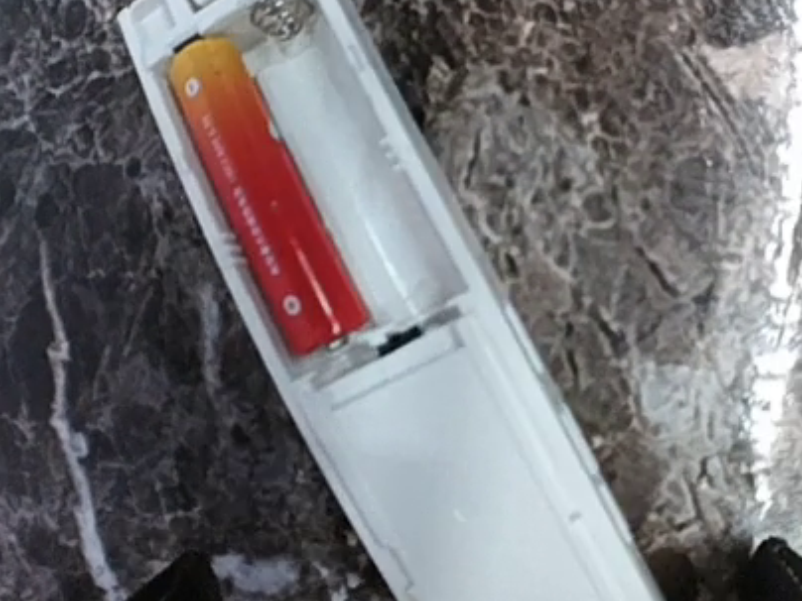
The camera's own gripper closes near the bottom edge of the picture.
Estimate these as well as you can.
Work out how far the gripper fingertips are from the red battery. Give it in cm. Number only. 6.2
